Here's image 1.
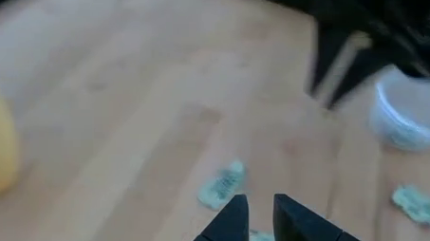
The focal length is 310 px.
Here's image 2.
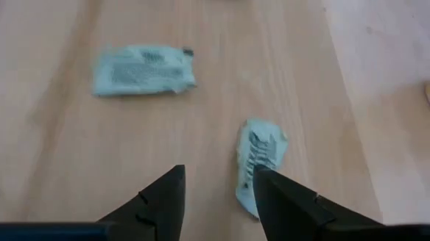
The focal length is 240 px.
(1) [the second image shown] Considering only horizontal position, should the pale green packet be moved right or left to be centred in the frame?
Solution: Right.
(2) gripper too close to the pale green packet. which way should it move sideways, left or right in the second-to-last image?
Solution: Left.
